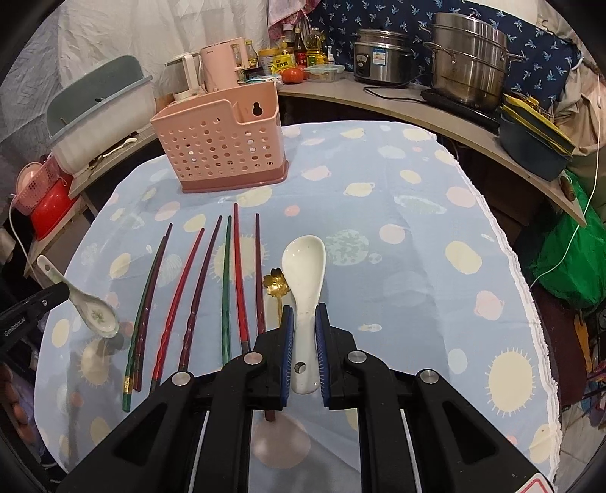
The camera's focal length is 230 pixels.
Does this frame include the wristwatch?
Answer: Nope.
What's the camera-distance offset of the curved counter seen at <435, 110> beyond the point at <270, 308>?
Answer: Close to 12.7 inches.
From where this photo was taken, how far away is the small gold spoon?
Answer: 8.9 inches, roughly.
i need the depth for the point at <347, 164>
Answer: Depth: 13.8 inches.
Give a pixel on a pink perforated utensil holder, and its distance along the optical axis in inches.
Answer: <224, 148>, 11.5 inches
